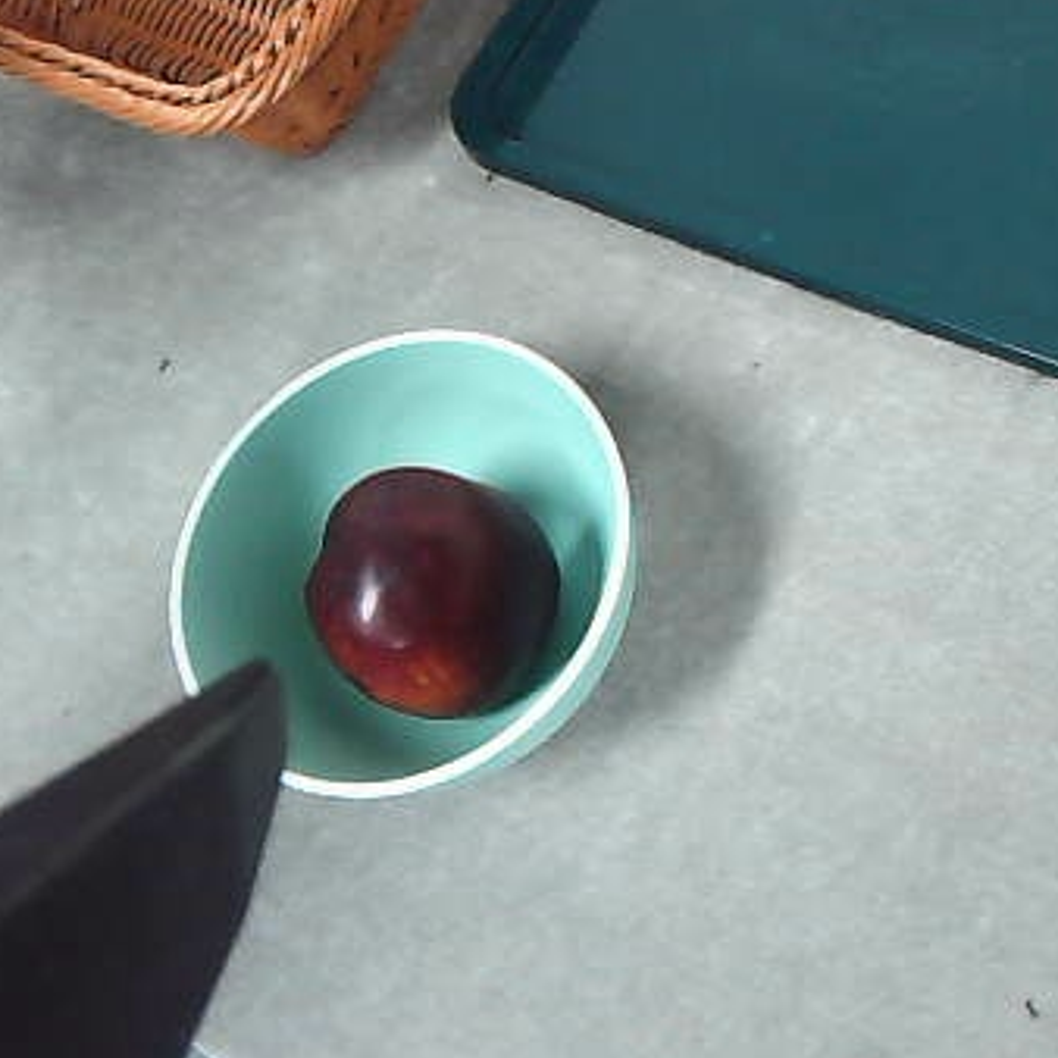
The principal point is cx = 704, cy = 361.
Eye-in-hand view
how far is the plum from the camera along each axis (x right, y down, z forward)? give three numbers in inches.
[-2.5, 2.2, 13.2]

